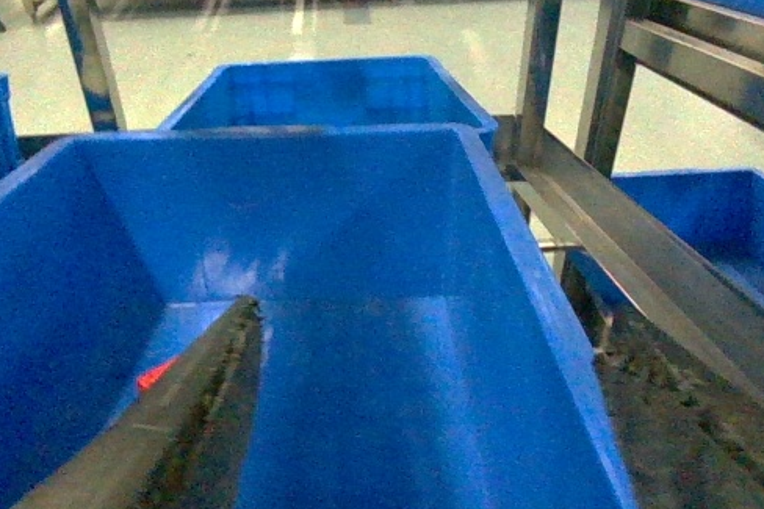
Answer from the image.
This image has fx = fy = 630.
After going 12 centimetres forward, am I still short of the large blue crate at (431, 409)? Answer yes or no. Yes.
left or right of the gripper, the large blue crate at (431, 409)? Right.
